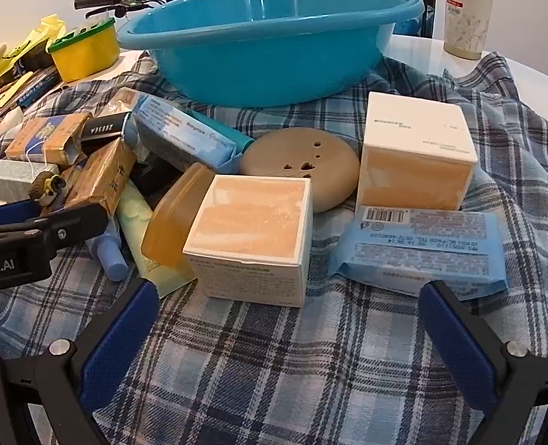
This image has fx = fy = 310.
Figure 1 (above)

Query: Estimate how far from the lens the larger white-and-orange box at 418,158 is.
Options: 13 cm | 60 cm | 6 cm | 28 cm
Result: 13 cm
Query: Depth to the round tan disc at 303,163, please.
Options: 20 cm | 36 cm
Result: 20 cm
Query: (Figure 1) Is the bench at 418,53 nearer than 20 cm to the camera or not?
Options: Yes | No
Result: No
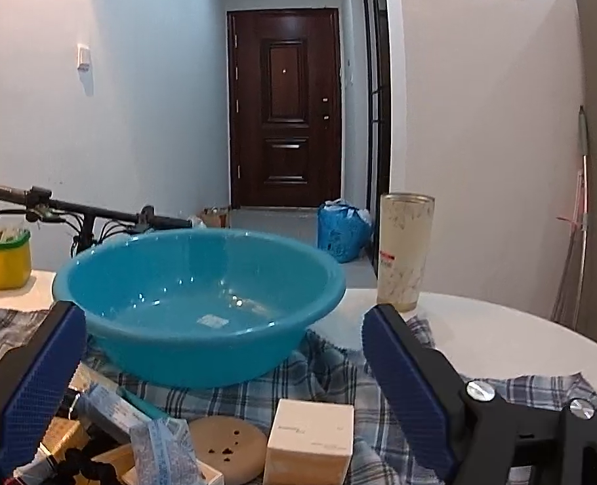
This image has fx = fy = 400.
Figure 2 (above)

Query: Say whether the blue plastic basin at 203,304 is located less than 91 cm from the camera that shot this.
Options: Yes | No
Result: Yes
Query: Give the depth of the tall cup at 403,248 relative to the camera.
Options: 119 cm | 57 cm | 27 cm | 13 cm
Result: 57 cm
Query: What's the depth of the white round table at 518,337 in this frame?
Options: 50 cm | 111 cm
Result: 50 cm
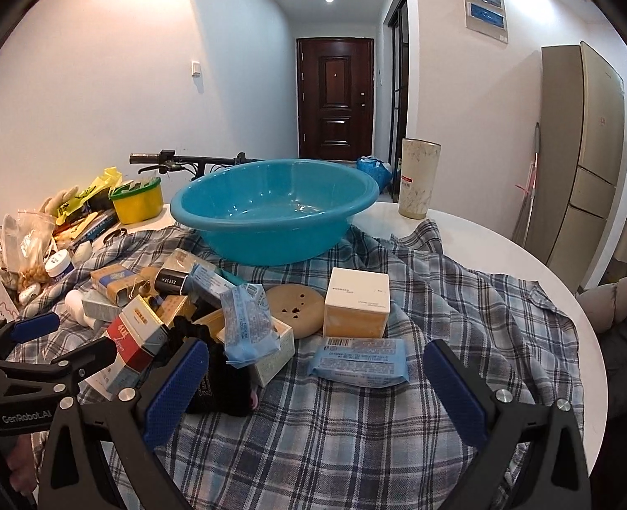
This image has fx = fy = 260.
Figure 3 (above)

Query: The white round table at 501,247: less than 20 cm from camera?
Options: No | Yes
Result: No
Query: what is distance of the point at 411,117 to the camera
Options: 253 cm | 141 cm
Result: 141 cm
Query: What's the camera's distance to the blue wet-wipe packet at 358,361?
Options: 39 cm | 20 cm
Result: 20 cm
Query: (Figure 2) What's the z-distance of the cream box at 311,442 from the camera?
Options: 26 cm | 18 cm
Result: 26 cm
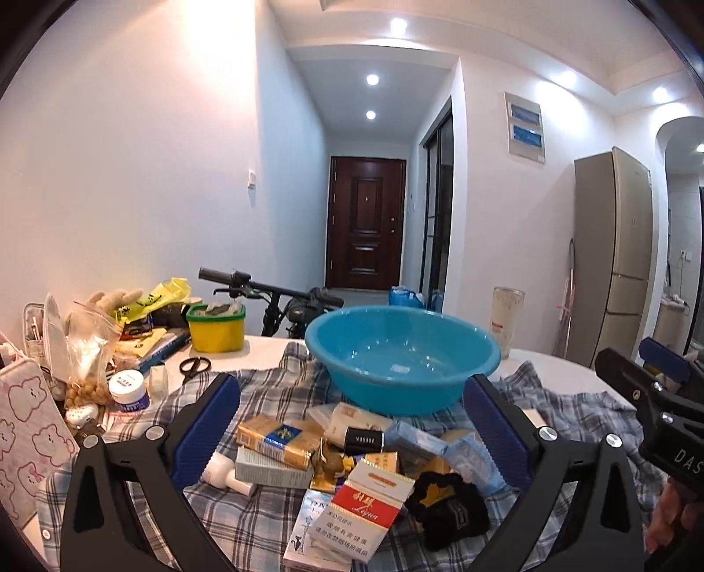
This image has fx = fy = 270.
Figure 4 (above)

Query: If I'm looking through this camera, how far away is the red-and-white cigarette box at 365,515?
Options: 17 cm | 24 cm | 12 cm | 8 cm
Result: 17 cm
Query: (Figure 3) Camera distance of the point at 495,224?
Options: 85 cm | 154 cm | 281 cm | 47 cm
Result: 154 cm
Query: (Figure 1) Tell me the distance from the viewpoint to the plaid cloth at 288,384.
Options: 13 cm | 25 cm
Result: 13 cm
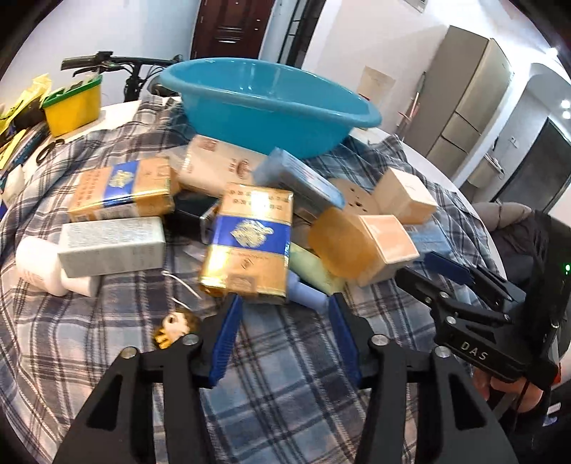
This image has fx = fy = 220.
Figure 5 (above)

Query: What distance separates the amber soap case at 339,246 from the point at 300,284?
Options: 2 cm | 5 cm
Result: 5 cm
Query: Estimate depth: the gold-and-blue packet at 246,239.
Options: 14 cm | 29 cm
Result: 14 cm
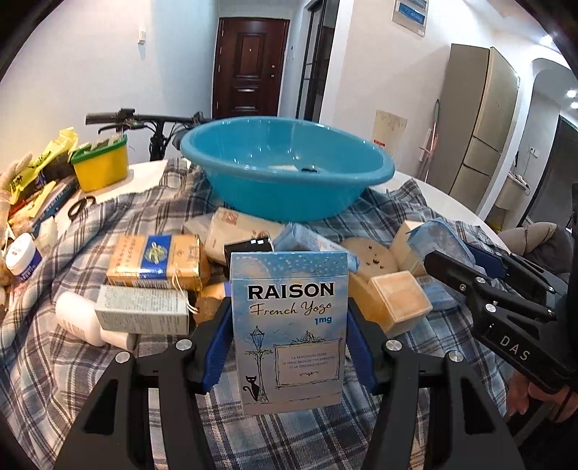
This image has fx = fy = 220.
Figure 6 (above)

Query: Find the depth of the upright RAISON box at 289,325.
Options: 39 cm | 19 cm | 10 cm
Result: 10 cm
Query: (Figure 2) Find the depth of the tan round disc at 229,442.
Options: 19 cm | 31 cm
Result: 31 cm
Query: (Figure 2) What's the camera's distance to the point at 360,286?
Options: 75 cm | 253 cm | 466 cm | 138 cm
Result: 253 cm
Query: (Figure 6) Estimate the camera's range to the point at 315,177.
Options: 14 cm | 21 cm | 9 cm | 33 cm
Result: 21 cm
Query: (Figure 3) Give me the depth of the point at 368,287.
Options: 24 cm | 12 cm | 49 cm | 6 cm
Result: 24 cm
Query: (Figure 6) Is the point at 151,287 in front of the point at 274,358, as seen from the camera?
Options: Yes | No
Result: No
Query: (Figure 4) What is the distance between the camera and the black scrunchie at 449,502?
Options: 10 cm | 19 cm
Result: 19 cm
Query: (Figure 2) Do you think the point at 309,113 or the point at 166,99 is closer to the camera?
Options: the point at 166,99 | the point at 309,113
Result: the point at 166,99
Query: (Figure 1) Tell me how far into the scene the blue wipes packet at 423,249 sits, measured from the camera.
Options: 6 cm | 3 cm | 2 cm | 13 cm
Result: 13 cm
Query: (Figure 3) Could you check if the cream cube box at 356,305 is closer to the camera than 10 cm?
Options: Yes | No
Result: No
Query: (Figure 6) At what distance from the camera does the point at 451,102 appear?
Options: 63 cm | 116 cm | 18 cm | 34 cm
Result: 116 cm
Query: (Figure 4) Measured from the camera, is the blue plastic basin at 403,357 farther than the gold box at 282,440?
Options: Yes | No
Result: Yes
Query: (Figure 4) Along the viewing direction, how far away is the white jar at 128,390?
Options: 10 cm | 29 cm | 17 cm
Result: 29 cm
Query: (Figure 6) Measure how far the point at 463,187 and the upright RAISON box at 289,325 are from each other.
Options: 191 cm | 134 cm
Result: 191 cm
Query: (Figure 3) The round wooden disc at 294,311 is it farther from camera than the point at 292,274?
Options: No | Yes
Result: No
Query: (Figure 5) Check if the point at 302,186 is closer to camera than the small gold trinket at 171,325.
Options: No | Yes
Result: No
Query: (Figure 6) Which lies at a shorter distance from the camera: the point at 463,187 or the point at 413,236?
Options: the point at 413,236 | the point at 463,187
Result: the point at 413,236
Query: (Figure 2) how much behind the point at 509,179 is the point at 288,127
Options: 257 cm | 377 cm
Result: 257 cm
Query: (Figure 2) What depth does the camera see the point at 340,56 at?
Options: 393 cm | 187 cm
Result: 393 cm
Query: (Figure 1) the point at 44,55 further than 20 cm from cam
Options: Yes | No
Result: Yes
